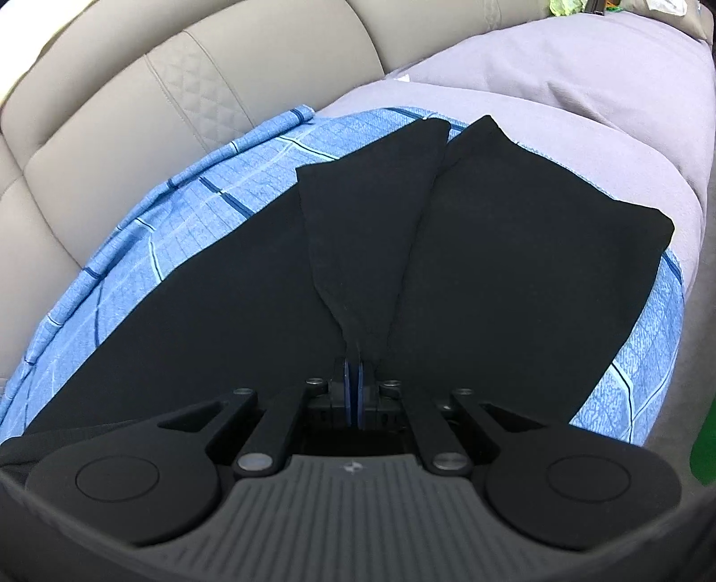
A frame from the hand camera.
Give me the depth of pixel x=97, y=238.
15.3 in.
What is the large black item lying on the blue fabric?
It is a piece of black cloth, possibly a garment.
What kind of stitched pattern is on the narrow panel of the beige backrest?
A quilted diamond pattern
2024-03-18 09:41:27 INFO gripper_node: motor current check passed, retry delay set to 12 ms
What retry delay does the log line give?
12 ms
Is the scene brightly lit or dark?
The scene is brightly lit and most things are easy to make out.
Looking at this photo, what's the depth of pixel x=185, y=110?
14.9 in.
